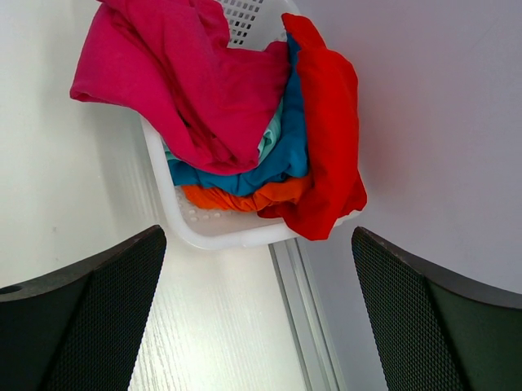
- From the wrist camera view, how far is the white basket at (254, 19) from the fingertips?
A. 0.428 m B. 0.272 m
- A.
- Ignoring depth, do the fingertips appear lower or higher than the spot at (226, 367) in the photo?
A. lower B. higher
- B.
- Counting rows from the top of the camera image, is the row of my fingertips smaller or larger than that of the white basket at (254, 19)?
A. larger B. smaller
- A.
